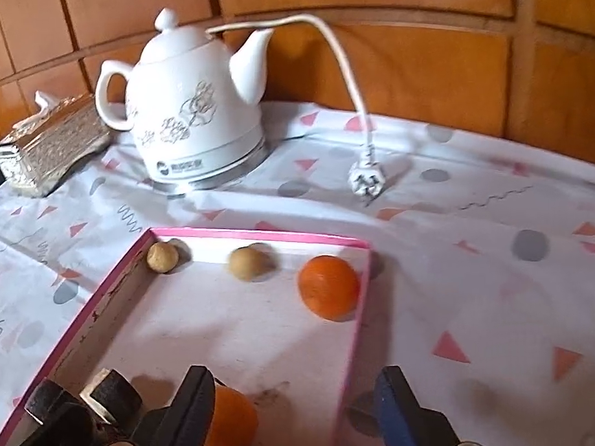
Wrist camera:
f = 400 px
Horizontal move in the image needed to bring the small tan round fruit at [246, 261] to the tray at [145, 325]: left.
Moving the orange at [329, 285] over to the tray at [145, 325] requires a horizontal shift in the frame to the left.
